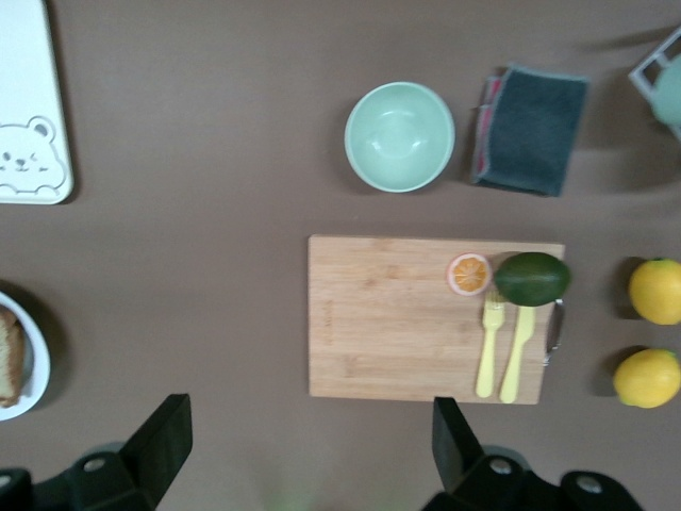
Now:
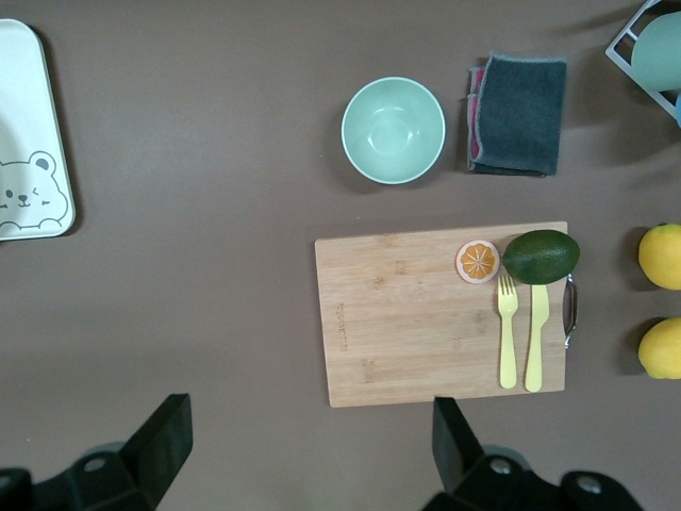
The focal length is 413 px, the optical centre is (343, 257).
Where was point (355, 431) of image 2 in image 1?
[332, 420]
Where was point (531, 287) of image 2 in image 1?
[518, 306]
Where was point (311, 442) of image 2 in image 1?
[288, 425]
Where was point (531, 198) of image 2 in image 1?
[531, 217]
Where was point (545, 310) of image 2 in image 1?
[529, 328]
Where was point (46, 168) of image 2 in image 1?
[45, 135]
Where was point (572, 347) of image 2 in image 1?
[551, 365]
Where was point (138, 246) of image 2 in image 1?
[134, 222]
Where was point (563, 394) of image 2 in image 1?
[535, 408]
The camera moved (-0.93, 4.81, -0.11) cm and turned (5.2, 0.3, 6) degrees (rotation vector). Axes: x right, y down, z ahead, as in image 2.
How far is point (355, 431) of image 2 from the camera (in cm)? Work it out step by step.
Match in image 1: (332, 420)
Lens distortion: small
Without the rotation = (332, 420) rotated by (-5.2, -0.3, -6) degrees = (349, 465)
Shift in y = 465 − 431 = 34 px
Pixels from centre = 465 − 257 = 208 px
Depth = (focal length × move down − pixels from centre × move ahead) ÷ shift = (413 × 4.81 − 208 × (-0.11)) ÷ 34 = (1986.53 − (-22.88)) ÷ 34 = 2009.41 ÷ 34 = 59.1 cm
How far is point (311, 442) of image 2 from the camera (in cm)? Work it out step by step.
Match in image 1: (288, 425)
Lens distortion: small
Without the rotation = (288, 425) rotated by (-5.2, -0.3, -6) degrees = (304, 476)
Shift in y = 476 − 442 = 34 px
Pixels from centre = 476 − 257 = 219 px
Depth = (focal length × move down − pixels from centre × move ahead) ÷ shift = (413 × 4.81 − 219 × (-0.11)) ÷ 34 = (1986.53 − (-24.09)) ÷ 34 = 2010.62 ÷ 34 = 59.1 cm
